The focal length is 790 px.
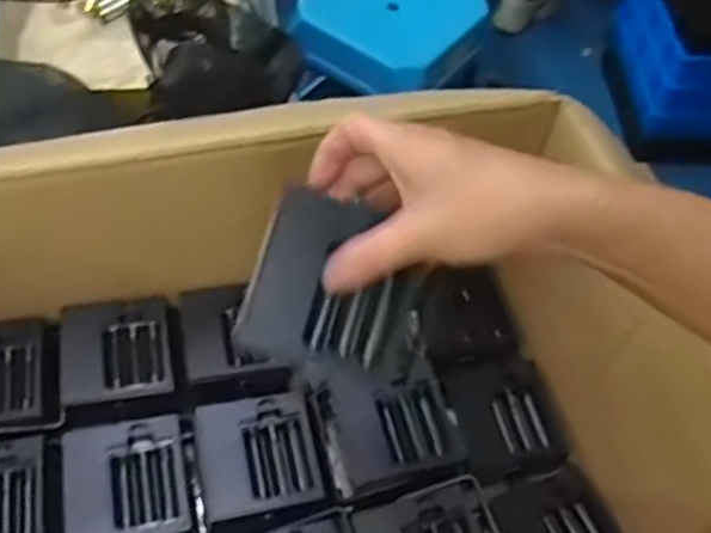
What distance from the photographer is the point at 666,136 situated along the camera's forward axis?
1889 millimetres

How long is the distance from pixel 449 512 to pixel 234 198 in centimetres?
26.4

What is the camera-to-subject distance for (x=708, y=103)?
1808 mm

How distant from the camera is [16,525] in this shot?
510mm

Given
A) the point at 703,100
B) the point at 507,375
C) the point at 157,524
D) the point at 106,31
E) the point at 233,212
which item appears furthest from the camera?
the point at 703,100

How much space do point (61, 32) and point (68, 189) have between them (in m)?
0.472

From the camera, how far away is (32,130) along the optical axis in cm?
76.5

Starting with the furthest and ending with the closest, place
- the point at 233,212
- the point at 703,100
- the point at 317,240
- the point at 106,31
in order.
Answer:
1. the point at 703,100
2. the point at 106,31
3. the point at 233,212
4. the point at 317,240

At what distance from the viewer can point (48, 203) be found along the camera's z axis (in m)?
0.537

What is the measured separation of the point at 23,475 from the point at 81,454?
0.132ft

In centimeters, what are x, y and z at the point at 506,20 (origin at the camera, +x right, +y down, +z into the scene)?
(41.2, -67.3, 217.7)

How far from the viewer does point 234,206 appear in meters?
0.572

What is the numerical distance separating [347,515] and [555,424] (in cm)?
20.9

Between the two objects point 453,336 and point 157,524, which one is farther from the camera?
point 453,336

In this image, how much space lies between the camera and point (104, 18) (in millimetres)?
946

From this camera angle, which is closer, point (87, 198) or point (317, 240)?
point (317, 240)

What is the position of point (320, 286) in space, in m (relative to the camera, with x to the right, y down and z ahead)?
(-0.017, 0.010, 0.392)

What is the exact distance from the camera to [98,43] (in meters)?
0.901

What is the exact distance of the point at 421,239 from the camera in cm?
36.6

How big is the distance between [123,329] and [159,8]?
33.1 cm

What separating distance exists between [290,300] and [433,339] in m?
0.297

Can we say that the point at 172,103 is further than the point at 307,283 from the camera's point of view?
Yes

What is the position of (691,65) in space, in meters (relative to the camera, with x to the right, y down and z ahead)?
(0.712, -0.427, 1.704)
